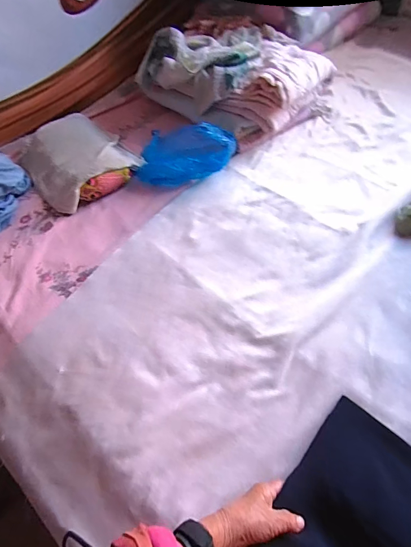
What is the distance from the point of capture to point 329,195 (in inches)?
32.54

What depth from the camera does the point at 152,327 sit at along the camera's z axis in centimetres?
61.7

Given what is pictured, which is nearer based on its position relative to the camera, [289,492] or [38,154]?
[289,492]

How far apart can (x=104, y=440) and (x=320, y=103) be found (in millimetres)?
1095

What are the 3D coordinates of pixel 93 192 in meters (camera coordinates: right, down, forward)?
(-0.283, -0.206, 0.819)

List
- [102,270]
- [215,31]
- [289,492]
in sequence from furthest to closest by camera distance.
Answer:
[215,31] → [102,270] → [289,492]

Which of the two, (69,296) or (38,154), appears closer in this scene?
(69,296)

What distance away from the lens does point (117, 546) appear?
0.326 metres

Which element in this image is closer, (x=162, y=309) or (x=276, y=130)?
(x=162, y=309)

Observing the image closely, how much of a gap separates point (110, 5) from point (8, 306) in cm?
96.7

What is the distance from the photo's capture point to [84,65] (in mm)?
1059

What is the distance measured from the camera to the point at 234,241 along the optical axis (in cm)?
74.5

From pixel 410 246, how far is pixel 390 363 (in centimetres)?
29.0

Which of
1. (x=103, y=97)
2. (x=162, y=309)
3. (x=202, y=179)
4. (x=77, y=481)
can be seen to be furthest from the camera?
(x=103, y=97)

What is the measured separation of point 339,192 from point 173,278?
49.0cm

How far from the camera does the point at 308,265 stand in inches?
27.61

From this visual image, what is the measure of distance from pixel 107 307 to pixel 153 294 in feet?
0.314

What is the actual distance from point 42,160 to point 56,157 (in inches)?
2.12

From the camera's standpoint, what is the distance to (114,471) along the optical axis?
0.497 meters

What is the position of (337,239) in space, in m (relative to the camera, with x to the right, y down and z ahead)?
(0.299, -0.076, 0.732)

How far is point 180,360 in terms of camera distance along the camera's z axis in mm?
588

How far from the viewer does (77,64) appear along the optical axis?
1.043 metres

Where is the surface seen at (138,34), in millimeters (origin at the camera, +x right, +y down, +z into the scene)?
(-228, -815, 1100)
